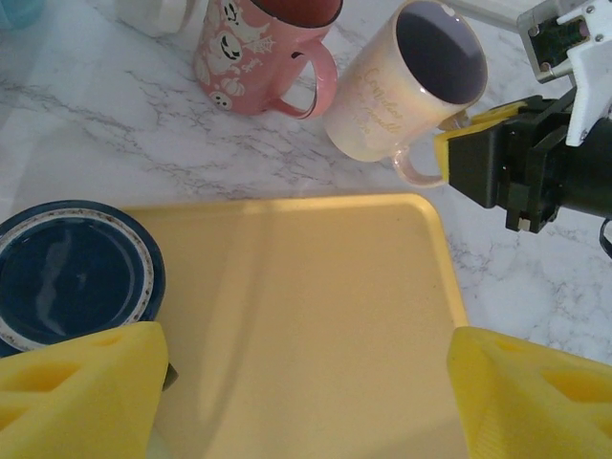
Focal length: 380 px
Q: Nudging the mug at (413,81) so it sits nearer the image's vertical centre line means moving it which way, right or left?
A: Left.
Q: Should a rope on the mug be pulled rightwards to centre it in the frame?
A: No.
